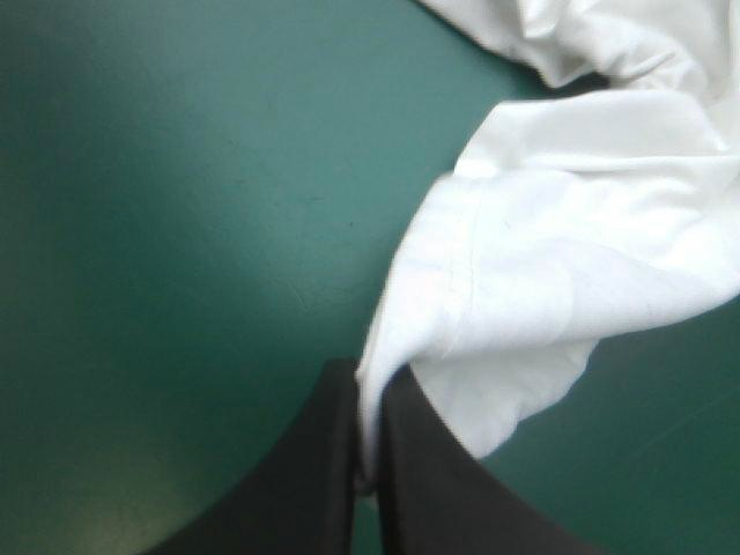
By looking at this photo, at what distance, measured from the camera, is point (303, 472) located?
2.99 inches

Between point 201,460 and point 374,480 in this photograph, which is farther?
point 201,460

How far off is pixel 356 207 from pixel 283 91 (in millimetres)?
81

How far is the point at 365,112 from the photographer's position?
34.1 cm

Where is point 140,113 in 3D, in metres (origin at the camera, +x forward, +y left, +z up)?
(0.335, 0.131, 0.079)

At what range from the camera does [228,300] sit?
0.321 meters

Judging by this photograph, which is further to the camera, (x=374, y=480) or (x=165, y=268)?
(x=165, y=268)

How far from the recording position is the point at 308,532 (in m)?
0.062

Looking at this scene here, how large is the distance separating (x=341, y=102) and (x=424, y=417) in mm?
276

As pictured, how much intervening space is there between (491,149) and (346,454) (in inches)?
10.29

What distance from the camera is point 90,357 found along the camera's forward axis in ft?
1.028

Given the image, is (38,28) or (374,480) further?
(38,28)

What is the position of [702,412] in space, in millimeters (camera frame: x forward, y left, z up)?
(326, -190, -92)

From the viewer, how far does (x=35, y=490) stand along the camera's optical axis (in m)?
0.302

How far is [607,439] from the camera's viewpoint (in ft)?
1.051

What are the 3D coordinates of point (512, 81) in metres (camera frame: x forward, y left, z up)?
(0.350, -0.090, 0.102)

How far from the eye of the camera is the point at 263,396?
0.315 m

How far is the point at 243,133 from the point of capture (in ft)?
1.099

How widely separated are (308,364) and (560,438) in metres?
0.145

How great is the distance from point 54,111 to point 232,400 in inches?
7.69

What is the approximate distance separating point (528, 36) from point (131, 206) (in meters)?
0.247
